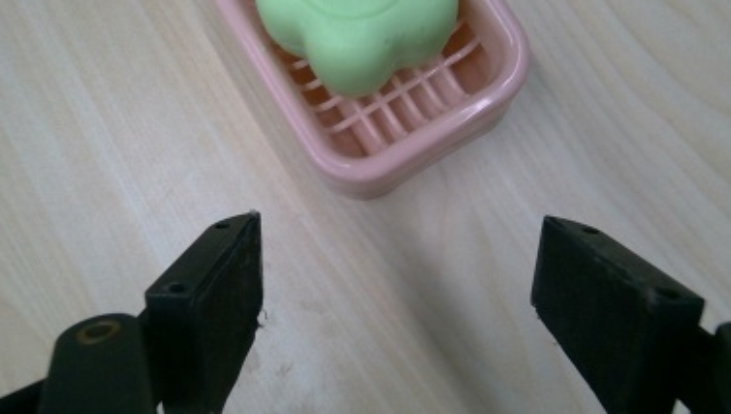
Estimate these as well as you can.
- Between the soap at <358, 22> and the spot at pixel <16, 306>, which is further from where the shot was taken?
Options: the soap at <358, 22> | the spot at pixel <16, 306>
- the spot at pixel <16, 306>
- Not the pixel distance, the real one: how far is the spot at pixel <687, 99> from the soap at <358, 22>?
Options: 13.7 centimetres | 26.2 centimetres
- 13.7 centimetres
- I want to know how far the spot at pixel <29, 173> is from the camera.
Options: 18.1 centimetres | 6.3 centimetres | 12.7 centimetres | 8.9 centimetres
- 18.1 centimetres
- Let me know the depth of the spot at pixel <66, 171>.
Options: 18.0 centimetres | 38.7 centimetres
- 18.0 centimetres
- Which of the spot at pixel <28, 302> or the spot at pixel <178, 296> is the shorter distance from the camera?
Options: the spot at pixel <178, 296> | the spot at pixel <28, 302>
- the spot at pixel <178, 296>
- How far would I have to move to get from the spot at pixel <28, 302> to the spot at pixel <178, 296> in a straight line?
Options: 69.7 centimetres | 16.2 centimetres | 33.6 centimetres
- 16.2 centimetres
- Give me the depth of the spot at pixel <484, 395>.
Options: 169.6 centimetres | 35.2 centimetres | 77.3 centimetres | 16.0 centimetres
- 16.0 centimetres
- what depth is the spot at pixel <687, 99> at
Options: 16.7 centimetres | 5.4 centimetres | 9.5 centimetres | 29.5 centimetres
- 16.7 centimetres
